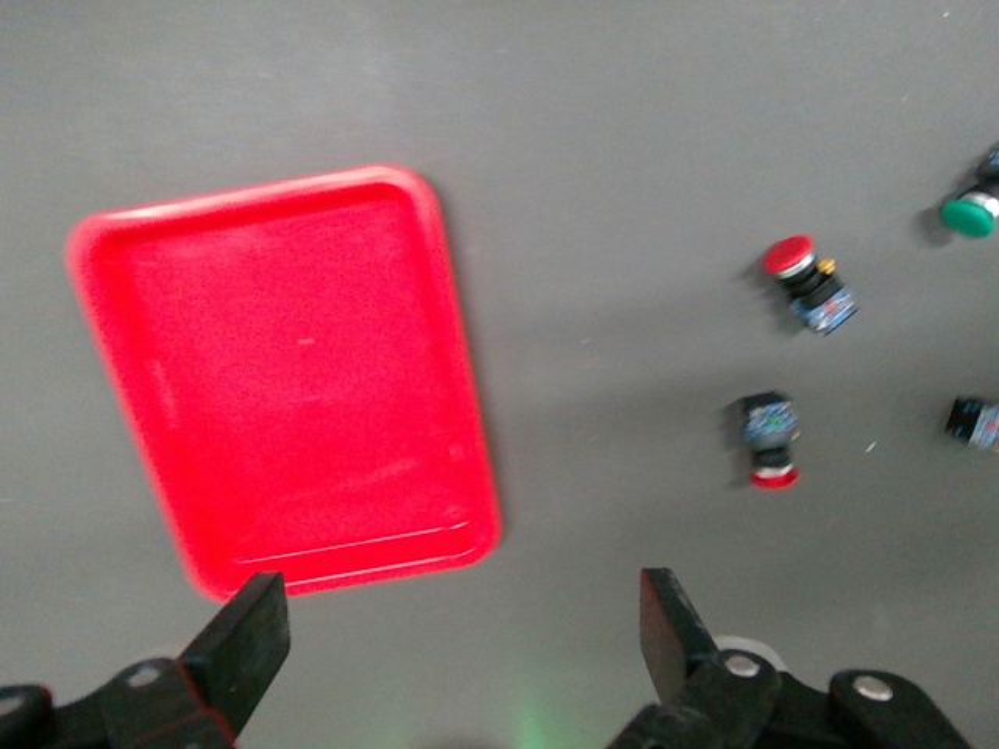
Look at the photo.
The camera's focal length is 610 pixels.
(1) Project the fingertip-to-red tray at [275, 323] vector onto the approach axis: how long is it? Round it.
Solution: 32 cm
(2) Give the lateral move that would center the gripper on the red tray at [275, 323]. Round it.
Solution: left 17 cm
